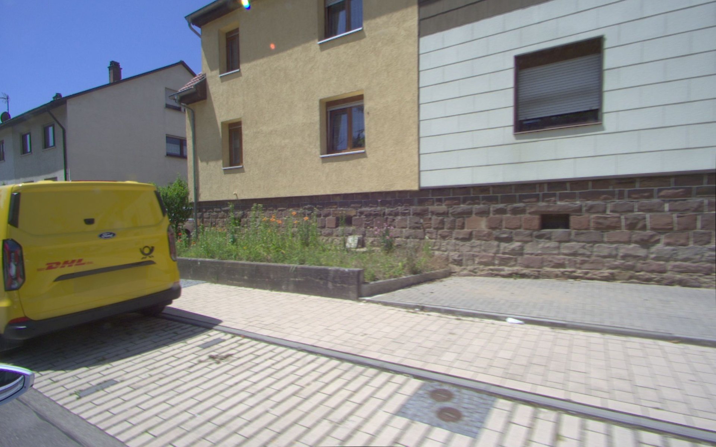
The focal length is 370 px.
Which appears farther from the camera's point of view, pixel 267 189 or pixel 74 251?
pixel 267 189

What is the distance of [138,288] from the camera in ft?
15.4

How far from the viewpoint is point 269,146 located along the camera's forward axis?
420 inches

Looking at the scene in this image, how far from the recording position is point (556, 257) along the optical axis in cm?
687

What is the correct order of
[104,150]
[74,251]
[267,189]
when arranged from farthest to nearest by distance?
[104,150] → [267,189] → [74,251]

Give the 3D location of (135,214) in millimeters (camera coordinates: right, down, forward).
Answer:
(-2889, -201, 4740)

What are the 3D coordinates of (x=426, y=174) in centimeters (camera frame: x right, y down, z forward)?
(150, -120, 810)

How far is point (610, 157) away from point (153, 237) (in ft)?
24.0

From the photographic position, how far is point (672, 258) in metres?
5.94

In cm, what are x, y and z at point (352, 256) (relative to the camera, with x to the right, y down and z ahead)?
(-12, 48, 691)

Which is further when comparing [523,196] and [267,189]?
[267,189]

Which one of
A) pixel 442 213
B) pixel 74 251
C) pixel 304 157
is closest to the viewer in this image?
pixel 74 251

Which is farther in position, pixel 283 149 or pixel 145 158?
pixel 145 158

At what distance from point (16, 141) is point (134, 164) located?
8.51 m

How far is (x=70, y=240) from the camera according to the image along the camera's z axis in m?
4.13

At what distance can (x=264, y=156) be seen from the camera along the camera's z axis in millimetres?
10786

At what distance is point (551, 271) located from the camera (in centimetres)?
686

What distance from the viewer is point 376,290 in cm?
622

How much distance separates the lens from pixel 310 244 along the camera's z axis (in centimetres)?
870

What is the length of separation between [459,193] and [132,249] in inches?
235

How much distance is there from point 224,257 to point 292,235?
61.8 inches

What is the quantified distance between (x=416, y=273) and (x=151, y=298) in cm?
453

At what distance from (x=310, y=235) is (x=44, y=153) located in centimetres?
2040
